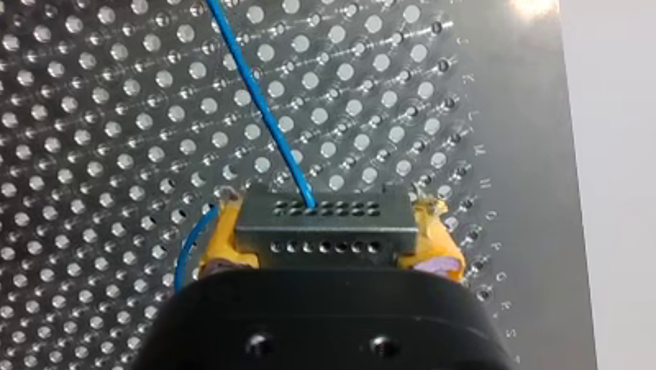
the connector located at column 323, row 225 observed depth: 4.6 inches.
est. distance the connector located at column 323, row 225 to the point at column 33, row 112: 9.9 inches.
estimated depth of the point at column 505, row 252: 11.6 inches.
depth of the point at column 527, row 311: 12.0 inches.
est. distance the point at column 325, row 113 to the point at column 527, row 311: 6.9 inches.
